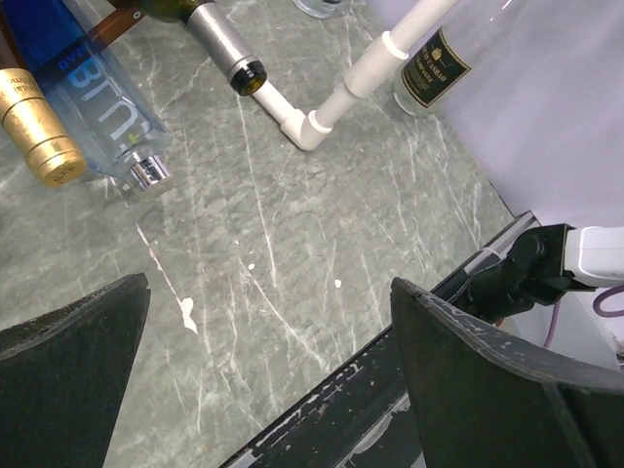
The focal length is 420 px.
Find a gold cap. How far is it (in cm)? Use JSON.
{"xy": [9, 92], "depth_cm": 22.6}
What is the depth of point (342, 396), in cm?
41.7
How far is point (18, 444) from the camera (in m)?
0.077
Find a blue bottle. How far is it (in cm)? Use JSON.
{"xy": [112, 124], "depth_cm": 36.2}
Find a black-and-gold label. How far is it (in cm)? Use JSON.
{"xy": [434, 70], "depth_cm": 58.3}
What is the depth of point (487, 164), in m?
0.755
